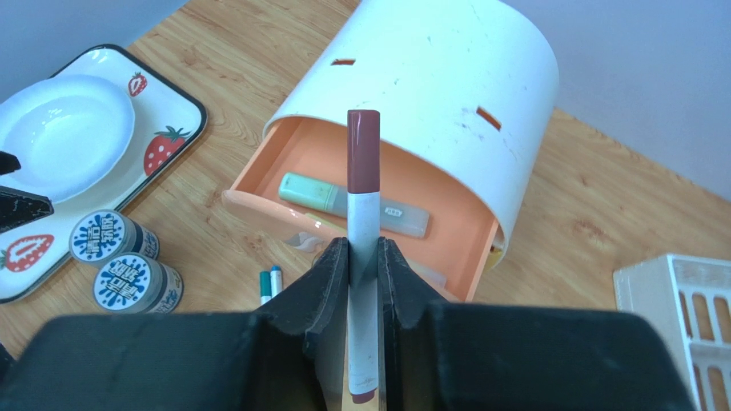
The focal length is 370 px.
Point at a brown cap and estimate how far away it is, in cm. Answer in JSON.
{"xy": [364, 119], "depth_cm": 13.9}
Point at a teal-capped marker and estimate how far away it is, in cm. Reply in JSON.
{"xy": [265, 280], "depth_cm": 44.6}
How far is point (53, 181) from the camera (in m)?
0.494
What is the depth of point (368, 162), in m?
0.142
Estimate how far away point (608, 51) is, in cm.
44.2
